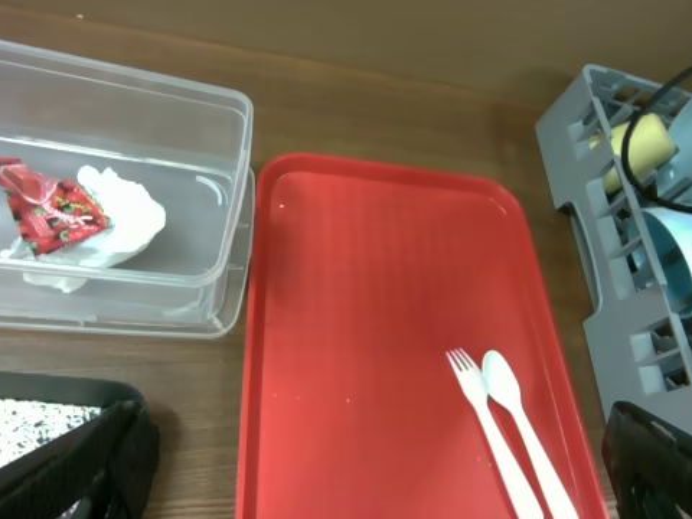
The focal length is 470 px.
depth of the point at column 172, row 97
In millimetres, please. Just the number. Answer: 406
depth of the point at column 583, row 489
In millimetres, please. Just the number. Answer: 384
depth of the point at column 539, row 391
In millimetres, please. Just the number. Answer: 427
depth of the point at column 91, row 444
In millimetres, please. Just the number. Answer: 78
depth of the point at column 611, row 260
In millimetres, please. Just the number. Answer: 460
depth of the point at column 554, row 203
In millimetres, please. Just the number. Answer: 568
